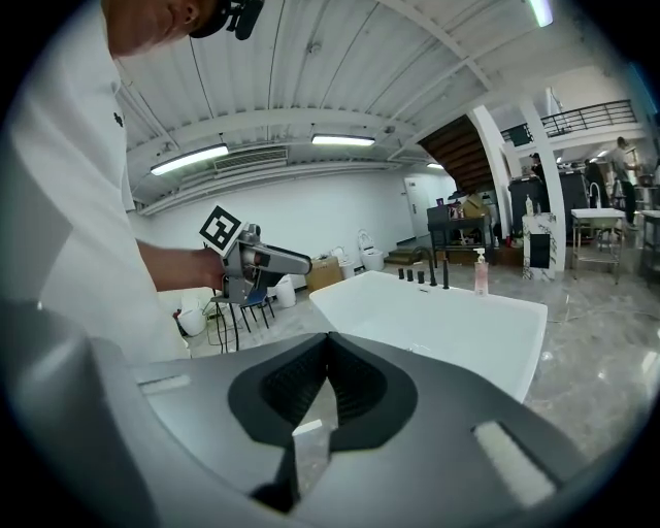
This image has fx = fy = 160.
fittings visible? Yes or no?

Yes.

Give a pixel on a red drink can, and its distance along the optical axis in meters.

I can't find the red drink can in this picture.

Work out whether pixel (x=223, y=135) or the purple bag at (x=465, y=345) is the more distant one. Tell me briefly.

This photo doesn't show any purple bag.

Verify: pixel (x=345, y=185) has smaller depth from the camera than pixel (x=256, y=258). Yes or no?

No.

